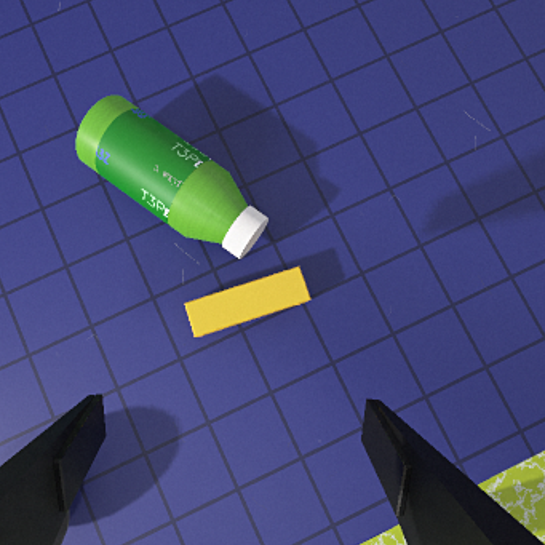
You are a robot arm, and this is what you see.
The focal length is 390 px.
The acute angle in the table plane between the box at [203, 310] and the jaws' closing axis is 19°.
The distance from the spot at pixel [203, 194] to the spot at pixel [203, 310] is 7 cm.
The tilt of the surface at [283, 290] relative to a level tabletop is 0°.
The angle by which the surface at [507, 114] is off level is 0°.
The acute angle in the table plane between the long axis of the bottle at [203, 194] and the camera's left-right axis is 36°.
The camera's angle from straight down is 11°.
